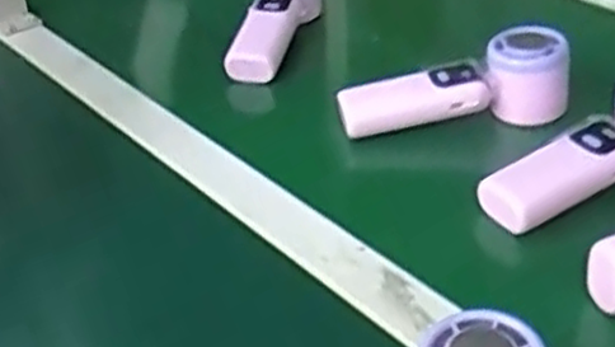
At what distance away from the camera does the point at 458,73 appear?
2.208 ft

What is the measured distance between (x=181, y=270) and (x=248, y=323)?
0.07 m

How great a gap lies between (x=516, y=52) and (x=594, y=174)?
0.388 feet

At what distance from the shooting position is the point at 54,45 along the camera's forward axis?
0.83 metres

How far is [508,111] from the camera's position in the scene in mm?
673

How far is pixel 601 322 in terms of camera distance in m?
0.53

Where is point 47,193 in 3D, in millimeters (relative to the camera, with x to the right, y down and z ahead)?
(-217, 17, 760)

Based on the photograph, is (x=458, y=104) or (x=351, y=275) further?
(x=458, y=104)

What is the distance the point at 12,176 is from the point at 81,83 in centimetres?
10.0

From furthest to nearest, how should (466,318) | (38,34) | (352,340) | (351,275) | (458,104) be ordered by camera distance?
(38,34) > (352,340) > (458,104) > (351,275) > (466,318)

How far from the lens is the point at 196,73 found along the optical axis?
5.972 ft

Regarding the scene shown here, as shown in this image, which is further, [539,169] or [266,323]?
[266,323]

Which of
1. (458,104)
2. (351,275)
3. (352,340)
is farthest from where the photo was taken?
(352,340)

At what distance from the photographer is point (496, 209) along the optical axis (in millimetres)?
567

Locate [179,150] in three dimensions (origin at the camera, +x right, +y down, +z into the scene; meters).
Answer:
(-0.097, -0.017, 0.691)

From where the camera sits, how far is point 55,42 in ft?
2.75

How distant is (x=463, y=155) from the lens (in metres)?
0.70

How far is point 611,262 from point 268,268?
322 millimetres

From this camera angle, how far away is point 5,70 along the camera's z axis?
30.71 inches

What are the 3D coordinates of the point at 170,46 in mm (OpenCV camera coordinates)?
(-272, -253, 1805)

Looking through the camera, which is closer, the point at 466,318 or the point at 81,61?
the point at 466,318

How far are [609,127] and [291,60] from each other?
27.9 cm

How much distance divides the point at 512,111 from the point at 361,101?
111 millimetres
